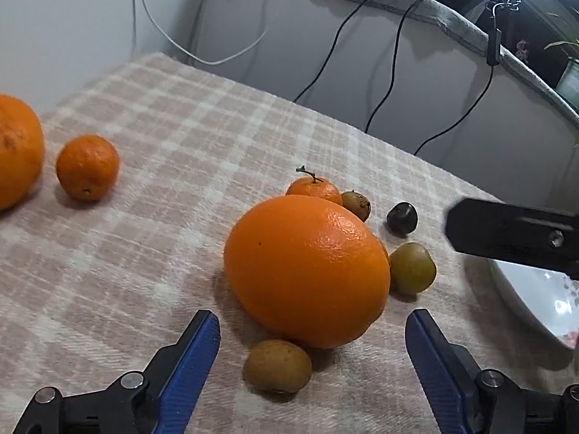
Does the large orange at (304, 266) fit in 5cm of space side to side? No.
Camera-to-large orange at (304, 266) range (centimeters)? 11.9cm.
